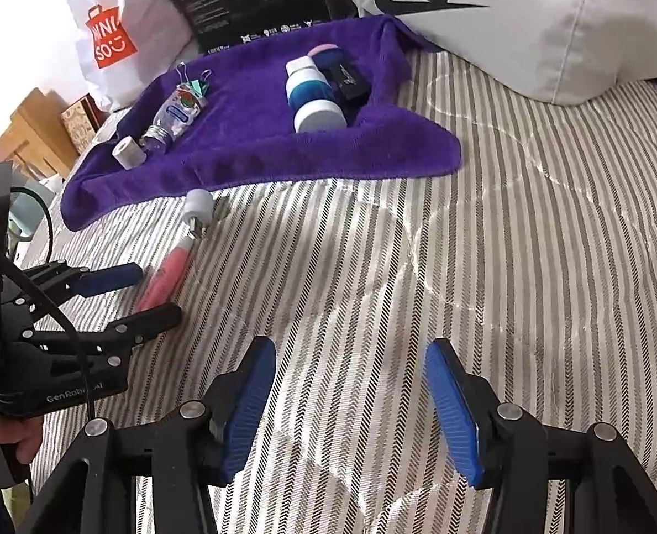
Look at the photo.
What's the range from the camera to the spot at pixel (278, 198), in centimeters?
About 23.6 centimeters from the camera.
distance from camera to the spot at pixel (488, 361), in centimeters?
I'd estimate 14.4 centimeters.
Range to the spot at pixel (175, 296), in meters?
Somewhere near 0.222 meters.
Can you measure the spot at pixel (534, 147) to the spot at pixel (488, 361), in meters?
That's roughly 0.153 meters.
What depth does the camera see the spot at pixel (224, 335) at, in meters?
The camera is 0.194 meters from the spot at pixel (224, 335).
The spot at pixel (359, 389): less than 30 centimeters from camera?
Yes.
